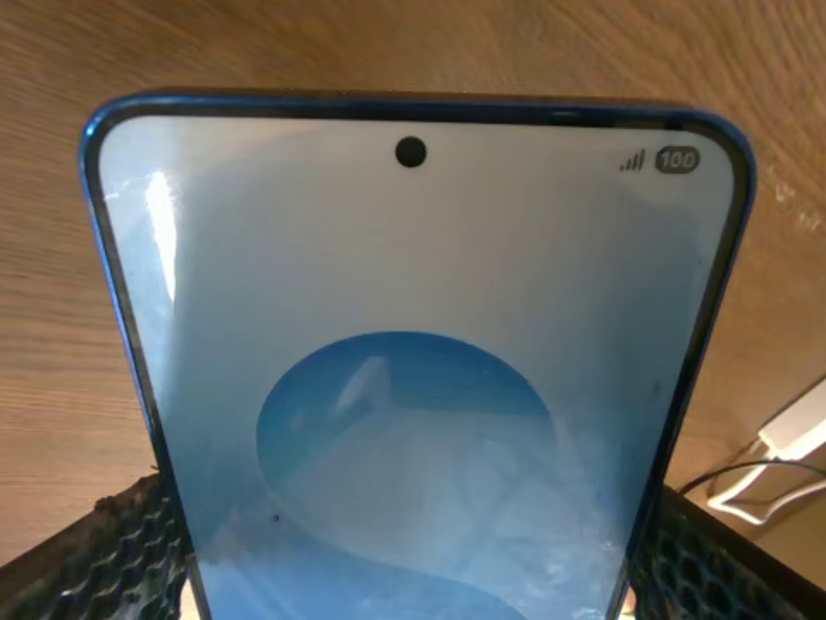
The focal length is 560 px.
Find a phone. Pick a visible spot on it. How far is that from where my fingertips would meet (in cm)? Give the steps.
Where the fingertips would meet: pixel (413, 509), depth ≈ 9.5 cm
Phone: pixel (420, 274), depth ≈ 6.6 cm
Forward = object depth - fingertip depth = 6.6 - 9.5 = -2.9 cm
Right of the fingertips ≈ 0.1 cm
Down from the fingertips ≈ -3.8 cm
Total distance = √(forward² + right² + down²) = √((-2.9)² + 0.1² + (-3.8)²) = 4.8 cm
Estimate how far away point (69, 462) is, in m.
0.210
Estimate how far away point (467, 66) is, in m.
0.160
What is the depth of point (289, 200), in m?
0.062
